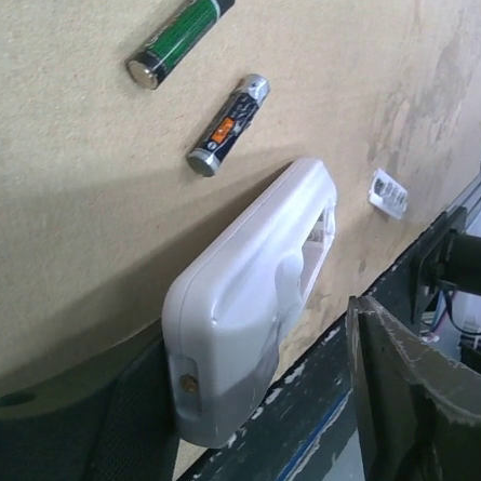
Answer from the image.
The distance between the camera and the green battery comes out to 0.127 m.
The side offset from the fingertips to the green battery works out to 0.029 m left.
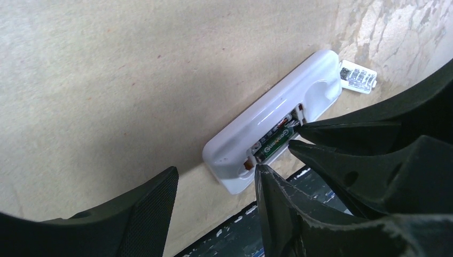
The distance between the camera and the green battery comes out to 0.166 m.
The side offset from the fingertips to the green battery works out to 0.047 m right.
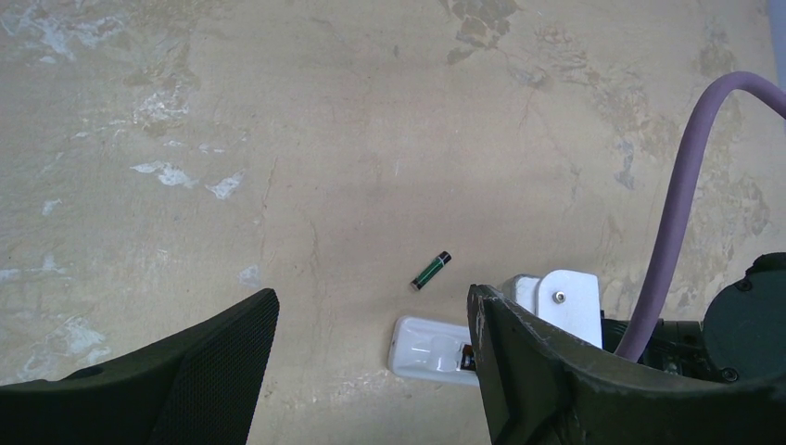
The distance between the camera and the green battery comes out to 0.352 m.
The side offset from the fingertips to the green battery works out to 0.048 m right.
